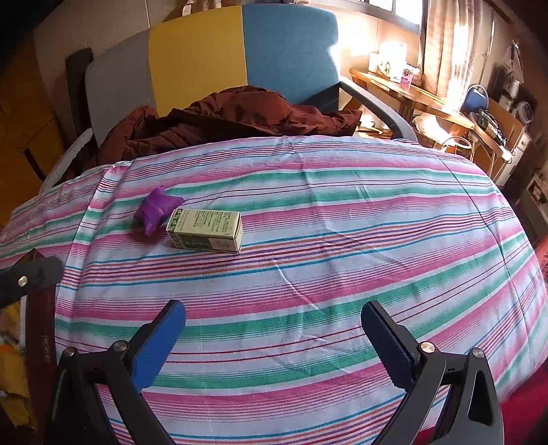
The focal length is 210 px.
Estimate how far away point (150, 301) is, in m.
0.175
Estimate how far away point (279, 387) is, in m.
0.137
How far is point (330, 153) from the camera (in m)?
0.300
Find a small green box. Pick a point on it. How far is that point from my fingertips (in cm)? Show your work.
Where the fingertips would meet: pixel (274, 298), depth ≈ 12.9 cm
Small green box: pixel (195, 229), depth ≈ 18.6 cm
Ahead = object depth - fingertip depth = 18.6 - 12.9 = 5.7 cm
Right of the fingertips ≈ -7.4 cm
Down from the fingertips ≈ -4.6 cm
Straight-line distance = √(ahead² + right² + down²) = √(5.7² + (-7.4)² + (-4.6)²) = 10.4 cm
